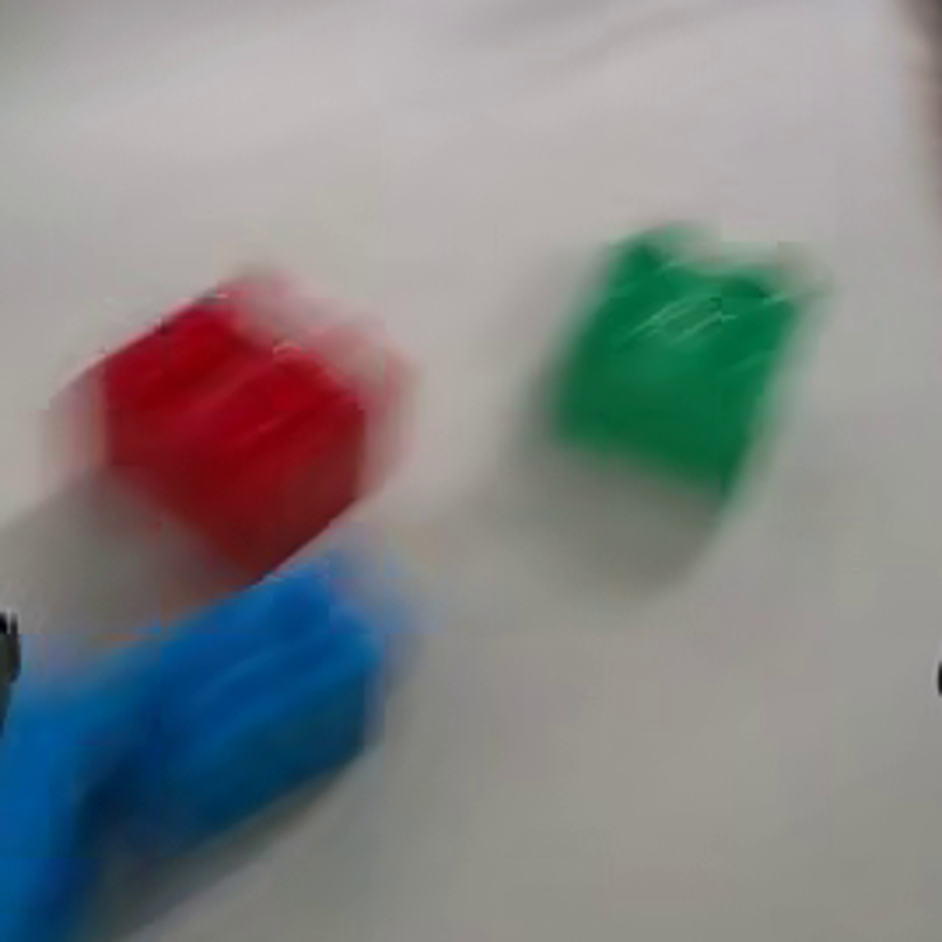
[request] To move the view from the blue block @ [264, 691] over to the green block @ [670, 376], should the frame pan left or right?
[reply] right
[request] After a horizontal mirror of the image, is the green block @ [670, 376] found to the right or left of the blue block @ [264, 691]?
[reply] left
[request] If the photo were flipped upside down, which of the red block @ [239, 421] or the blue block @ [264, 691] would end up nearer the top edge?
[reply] the blue block
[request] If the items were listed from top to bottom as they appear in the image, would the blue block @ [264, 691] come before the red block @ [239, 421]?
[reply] no
